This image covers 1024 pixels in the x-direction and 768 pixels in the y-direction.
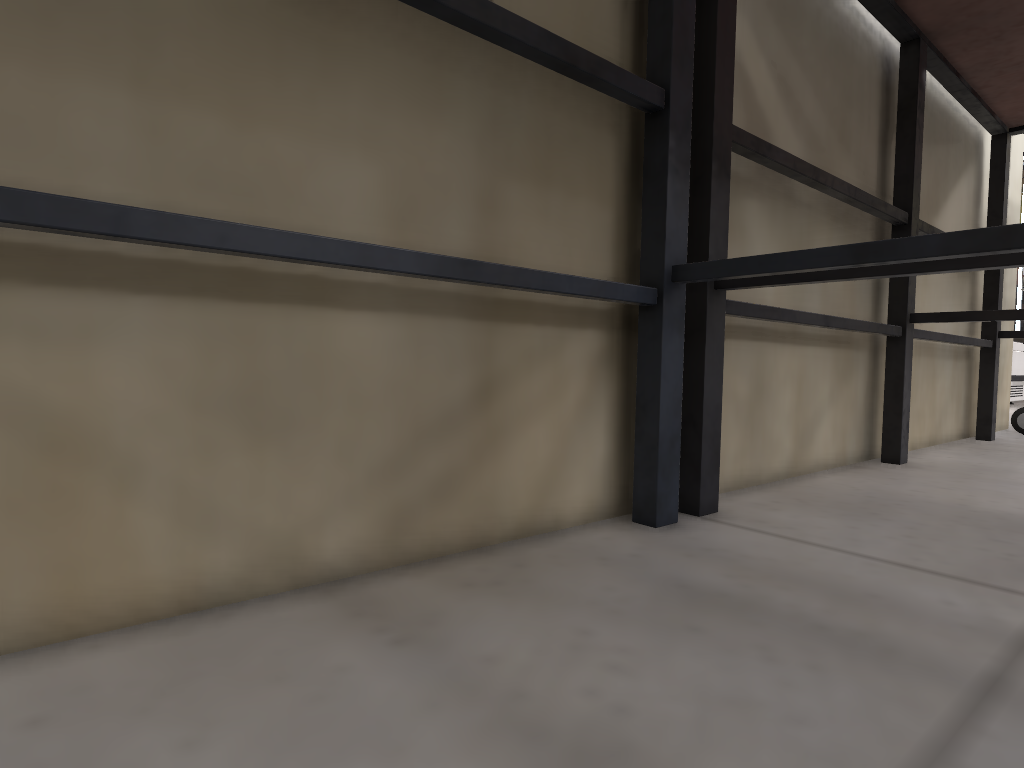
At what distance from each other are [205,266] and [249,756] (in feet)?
1.176

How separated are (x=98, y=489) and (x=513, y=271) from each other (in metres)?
0.405

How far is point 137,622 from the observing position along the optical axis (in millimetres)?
480

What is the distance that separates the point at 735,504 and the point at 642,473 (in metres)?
0.230

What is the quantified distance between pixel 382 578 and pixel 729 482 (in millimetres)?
668

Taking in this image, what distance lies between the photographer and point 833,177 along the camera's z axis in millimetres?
1110

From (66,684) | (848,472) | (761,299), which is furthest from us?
(848,472)

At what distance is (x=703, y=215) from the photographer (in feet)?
2.801

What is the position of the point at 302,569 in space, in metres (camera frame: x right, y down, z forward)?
(-0.192, 0.170, 0.564)

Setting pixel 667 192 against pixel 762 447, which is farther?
pixel 762 447

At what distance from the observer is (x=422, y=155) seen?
0.627 metres

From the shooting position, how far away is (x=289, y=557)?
0.556 meters

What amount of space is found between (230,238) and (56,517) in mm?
237

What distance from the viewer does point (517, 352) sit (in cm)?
72.2

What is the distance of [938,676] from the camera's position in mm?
429

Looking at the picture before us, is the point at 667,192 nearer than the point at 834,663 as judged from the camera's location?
No

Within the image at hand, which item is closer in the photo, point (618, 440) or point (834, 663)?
point (834, 663)

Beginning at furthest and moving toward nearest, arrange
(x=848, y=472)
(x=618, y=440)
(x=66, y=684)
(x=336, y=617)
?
(x=848, y=472), (x=618, y=440), (x=336, y=617), (x=66, y=684)

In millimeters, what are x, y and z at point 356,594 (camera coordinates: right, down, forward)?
(-140, 189, 552)

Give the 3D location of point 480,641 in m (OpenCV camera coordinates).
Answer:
(-0.024, 0.195, 0.466)

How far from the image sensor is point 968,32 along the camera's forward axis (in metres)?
1.346

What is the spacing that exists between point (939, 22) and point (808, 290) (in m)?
0.682

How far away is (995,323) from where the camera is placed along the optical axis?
1.890m
